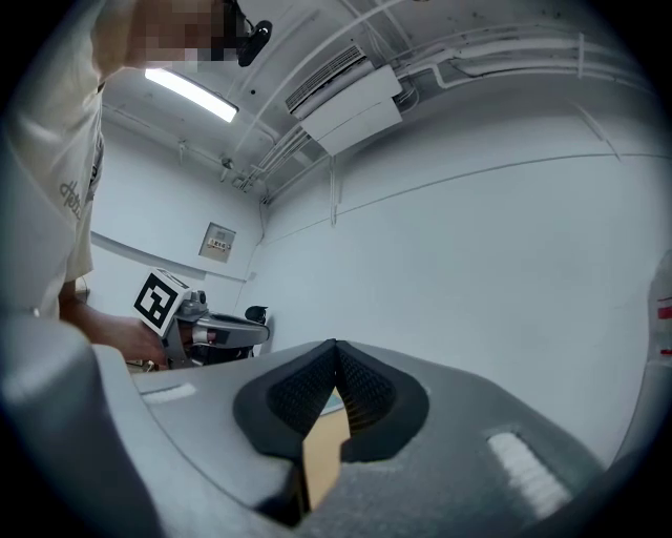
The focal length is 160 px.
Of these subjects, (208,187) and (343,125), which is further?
(208,187)

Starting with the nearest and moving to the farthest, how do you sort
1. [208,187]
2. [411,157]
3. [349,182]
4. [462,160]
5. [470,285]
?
[470,285]
[462,160]
[411,157]
[349,182]
[208,187]

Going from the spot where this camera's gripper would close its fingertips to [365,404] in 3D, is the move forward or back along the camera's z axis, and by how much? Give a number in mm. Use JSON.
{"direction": "back", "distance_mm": 37}

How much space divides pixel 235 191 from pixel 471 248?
3172mm

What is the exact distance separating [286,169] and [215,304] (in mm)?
2320

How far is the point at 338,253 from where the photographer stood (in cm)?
132.8

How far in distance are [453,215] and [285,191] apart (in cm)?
242.6

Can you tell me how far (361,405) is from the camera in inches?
2.83

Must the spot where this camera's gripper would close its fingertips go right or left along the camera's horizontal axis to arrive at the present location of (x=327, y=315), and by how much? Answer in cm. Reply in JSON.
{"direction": "left", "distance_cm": 6.7}

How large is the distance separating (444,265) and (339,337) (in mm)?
830

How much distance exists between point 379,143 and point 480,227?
1.343m

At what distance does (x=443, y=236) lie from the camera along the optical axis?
82.1 cm

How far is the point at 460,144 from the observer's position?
840mm

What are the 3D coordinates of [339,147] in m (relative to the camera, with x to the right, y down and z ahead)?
(0.033, -1.222, 1.425)

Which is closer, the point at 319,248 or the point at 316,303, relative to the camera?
the point at 316,303

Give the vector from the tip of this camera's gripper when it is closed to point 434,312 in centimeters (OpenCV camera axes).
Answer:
(52.5, 19.5, 64.4)

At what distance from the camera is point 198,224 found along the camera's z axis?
189.5 cm

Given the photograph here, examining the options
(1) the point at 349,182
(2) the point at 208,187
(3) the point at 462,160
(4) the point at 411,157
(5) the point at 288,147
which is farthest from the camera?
(2) the point at 208,187

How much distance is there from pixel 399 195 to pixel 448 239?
50.3cm

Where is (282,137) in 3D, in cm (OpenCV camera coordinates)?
(-66.3, -160.0, 160.7)

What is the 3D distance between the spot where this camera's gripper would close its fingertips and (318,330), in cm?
122.6

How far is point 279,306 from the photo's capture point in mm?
1680

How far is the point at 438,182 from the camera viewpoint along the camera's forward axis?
91.2 centimetres

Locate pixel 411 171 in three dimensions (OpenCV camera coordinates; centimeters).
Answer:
(58.5, -73.9, 107.8)

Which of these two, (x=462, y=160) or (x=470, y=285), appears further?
(x=462, y=160)

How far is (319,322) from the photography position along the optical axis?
1.249 m

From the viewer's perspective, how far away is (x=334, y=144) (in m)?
1.395
